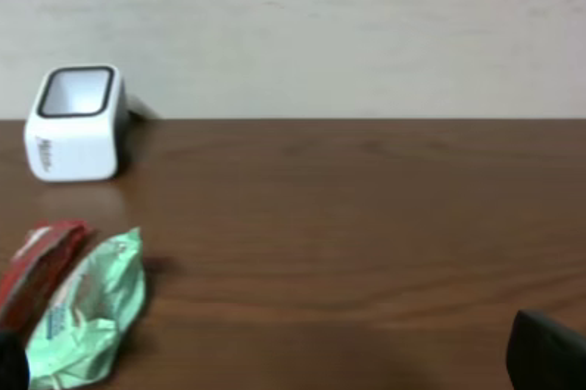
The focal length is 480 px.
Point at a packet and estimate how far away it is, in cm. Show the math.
Location: (99, 299)
Edges: (53, 389), (132, 229)
Apparent size = √((132 − 53)² + (389 − 229)²) = 178 px
Physical size ≈ 10.7 cm
Depth = focal length × physical size / apparent size = 480 × 10.7 / 178 = 28.9 cm
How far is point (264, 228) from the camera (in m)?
0.408
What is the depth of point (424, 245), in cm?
38.2
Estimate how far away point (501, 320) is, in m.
0.312
